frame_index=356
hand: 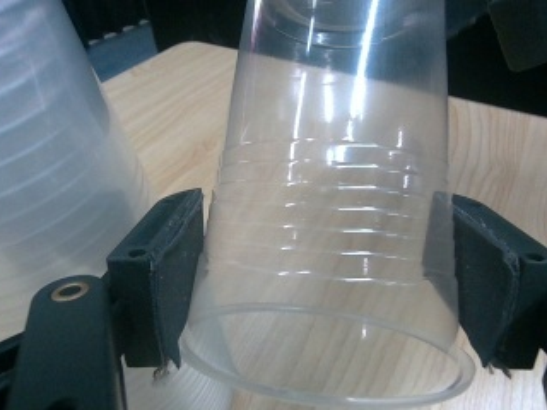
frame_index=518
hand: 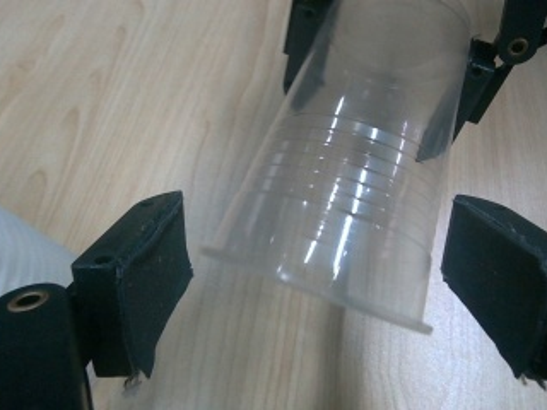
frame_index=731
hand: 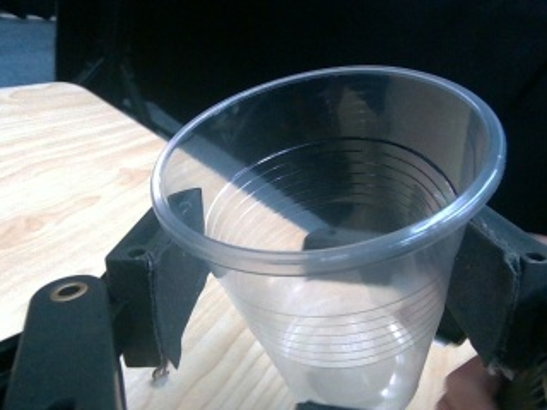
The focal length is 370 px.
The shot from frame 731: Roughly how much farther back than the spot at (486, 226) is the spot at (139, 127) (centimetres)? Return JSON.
{"answer_cm": 35.9}
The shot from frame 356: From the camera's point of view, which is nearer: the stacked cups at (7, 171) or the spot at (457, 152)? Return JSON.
{"answer": "stacked cups at (7, 171)"}
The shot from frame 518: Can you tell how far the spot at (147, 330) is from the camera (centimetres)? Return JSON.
{"answer_cm": 7.8}
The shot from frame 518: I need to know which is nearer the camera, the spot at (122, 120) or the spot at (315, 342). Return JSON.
{"answer": "spot at (315, 342)"}
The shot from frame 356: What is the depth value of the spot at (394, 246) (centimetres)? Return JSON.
{"answer_cm": 7.7}
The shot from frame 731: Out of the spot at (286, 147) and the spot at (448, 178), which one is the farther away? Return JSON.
{"answer": "spot at (286, 147)"}
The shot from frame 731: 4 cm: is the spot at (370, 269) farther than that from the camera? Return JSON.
{"answer": true}
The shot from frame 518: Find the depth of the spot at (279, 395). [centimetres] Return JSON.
{"answer_cm": 15.3}
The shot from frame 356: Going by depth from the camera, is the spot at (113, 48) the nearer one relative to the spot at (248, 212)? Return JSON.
{"answer": false}
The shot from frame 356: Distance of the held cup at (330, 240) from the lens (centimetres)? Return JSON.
{"answer_cm": 7.7}
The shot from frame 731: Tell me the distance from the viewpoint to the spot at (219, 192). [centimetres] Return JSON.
{"answer_cm": 11.4}
